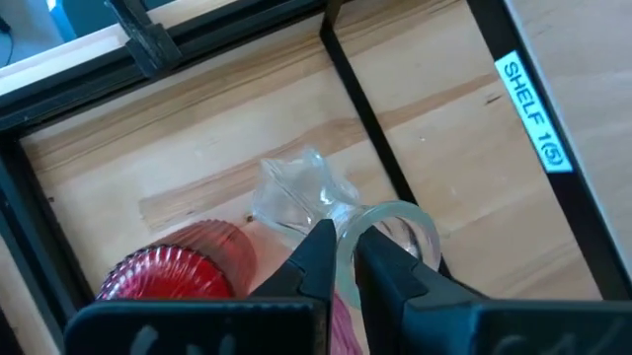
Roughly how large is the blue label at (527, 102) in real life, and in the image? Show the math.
Physical span ≈ 3.6 cm
Opposite edges: (505, 56), (560, 172)
Apparent span = sqrt((560 - 505)^2 + (172 - 56)^2) = 128 px
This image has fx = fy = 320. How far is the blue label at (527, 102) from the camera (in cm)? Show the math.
Distance from the camera = focal length * physical span / apparent span = 320 * 3.6 / 128 = 9.0 cm
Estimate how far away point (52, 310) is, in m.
0.194
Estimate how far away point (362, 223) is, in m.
0.102
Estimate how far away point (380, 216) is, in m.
0.108
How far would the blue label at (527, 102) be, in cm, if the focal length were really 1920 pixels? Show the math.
Distance from the camera = focal length * physical span / apparent span = 1920 * 3.6 / 128 = 54.0 cm
